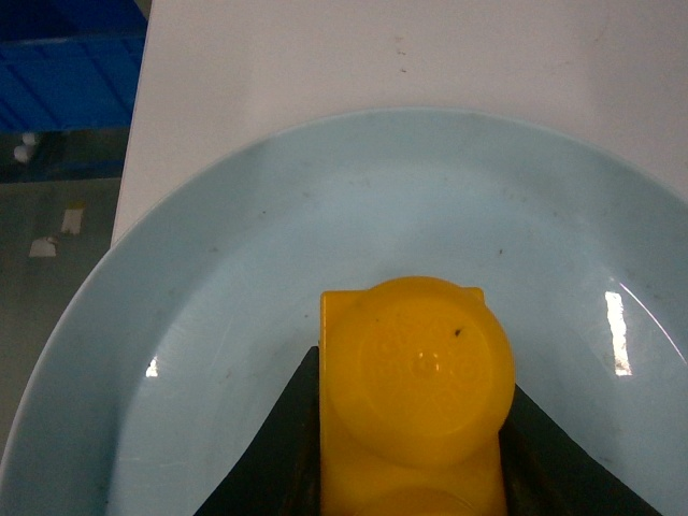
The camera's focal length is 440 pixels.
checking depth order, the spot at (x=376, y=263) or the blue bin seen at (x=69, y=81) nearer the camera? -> The spot at (x=376, y=263).
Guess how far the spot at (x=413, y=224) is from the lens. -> 4.9 inches.
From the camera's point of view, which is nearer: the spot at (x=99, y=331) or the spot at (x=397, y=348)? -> The spot at (x=397, y=348).
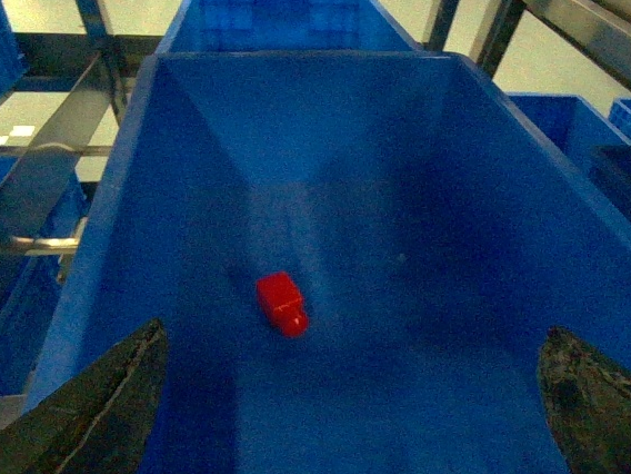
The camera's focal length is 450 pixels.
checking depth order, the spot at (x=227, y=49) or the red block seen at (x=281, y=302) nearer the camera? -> The red block seen at (x=281, y=302).
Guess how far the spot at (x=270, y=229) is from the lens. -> 20.7 inches.
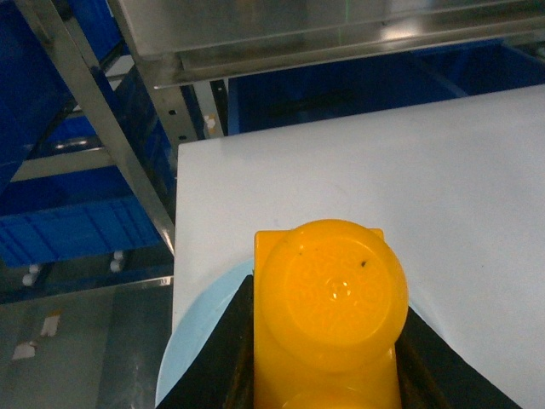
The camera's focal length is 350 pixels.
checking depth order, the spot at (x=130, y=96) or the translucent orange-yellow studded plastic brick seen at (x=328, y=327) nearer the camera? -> The translucent orange-yellow studded plastic brick seen at (x=328, y=327).
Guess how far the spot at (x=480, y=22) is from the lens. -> 12.9 inches.
